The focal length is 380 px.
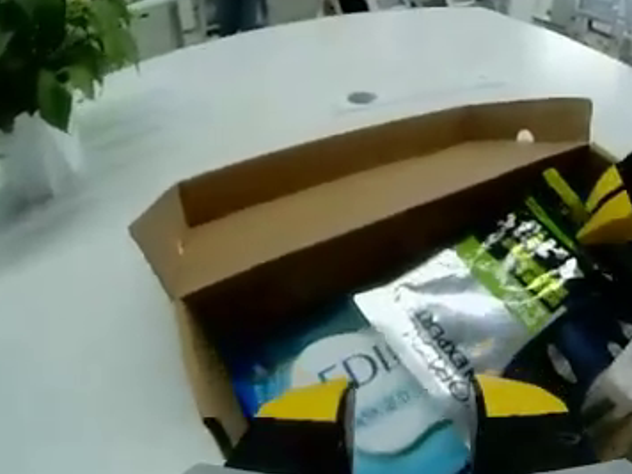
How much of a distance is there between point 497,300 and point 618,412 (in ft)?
0.298

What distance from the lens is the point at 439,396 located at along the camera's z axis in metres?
0.165

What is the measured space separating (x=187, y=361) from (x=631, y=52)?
285.8 cm

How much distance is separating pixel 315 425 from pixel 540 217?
192mm

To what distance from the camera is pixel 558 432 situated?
62 millimetres

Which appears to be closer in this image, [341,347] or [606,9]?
[341,347]

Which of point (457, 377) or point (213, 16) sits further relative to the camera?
point (213, 16)

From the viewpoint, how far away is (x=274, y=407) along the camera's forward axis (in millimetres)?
95

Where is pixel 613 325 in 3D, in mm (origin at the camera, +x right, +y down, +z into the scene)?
(158, 53, 154)

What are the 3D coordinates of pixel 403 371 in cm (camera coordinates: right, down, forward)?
(4.2, 7.0, 18.0)

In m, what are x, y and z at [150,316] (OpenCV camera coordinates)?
(-0.137, 0.063, 0.278)

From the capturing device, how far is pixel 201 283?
6.93 inches

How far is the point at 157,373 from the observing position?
0.242m

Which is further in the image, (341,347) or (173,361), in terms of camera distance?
(173,361)

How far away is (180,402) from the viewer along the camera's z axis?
22.5 cm

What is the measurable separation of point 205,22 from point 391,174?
2.966 meters

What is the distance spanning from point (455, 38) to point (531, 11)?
394.4cm

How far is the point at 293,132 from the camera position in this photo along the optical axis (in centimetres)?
44.9

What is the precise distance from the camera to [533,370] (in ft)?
0.512

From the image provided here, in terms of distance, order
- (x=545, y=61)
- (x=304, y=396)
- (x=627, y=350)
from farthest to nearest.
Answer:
(x=545, y=61) > (x=627, y=350) > (x=304, y=396)

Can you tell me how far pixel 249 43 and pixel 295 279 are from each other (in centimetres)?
77.9

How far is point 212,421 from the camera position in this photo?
0.129 m

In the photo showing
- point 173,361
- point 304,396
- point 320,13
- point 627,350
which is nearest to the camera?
point 304,396
